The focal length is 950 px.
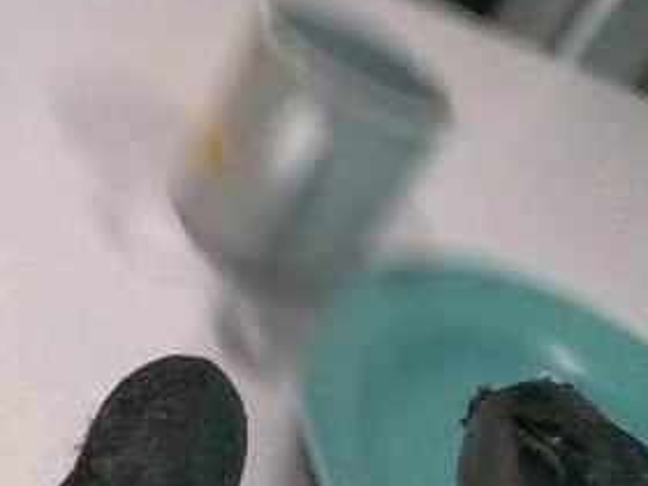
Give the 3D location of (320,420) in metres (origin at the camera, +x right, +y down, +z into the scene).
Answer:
(-0.001, 0.042, 0.219)

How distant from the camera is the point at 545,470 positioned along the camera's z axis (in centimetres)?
8.0

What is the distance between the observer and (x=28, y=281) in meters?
0.243

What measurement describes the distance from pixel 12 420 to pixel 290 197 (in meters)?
0.124

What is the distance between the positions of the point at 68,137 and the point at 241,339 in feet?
0.304

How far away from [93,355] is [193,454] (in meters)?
0.162

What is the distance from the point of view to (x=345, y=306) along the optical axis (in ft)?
0.878

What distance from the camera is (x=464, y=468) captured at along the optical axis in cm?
10.2

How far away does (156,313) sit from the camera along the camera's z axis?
26.0 centimetres

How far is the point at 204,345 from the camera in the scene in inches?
10.20

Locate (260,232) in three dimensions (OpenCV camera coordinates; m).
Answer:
(-0.021, -0.003, 0.304)

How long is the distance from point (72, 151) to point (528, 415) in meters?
0.238

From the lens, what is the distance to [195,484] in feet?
0.250

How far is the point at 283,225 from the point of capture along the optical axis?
0.303 meters

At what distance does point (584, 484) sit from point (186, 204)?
243 mm

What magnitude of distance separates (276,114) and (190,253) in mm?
51

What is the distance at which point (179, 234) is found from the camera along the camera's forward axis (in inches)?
11.44

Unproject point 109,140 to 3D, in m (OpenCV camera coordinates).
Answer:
(-0.071, -0.034, 0.313)
